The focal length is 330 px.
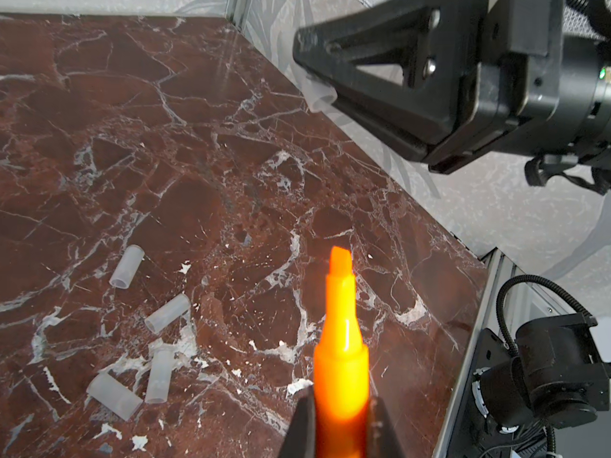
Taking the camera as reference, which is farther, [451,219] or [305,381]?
[451,219]

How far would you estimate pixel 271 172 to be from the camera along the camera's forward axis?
0.48 meters

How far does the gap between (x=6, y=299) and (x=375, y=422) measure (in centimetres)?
31.6

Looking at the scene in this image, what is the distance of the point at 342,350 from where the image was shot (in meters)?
0.08

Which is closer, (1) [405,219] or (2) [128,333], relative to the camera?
(2) [128,333]

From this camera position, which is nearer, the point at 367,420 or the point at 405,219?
the point at 367,420

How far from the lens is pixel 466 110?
0.416 ft

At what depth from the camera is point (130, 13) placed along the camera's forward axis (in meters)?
0.58

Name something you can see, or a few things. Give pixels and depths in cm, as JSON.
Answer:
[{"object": "slim orange plastic marker pen", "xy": [340, 369], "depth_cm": 7.9}]

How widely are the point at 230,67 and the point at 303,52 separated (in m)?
0.50

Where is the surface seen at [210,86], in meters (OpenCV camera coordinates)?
(-0.147, -0.213, 0.544)

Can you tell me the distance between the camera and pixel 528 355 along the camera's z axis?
1.028ft

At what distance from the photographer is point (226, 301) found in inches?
13.55

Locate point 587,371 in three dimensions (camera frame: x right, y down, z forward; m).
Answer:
(0.259, 0.123, 0.272)

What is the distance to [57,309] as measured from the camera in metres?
0.29

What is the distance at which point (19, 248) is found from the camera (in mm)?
303

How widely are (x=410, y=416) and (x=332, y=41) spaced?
35.0cm

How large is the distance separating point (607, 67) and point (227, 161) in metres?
0.41
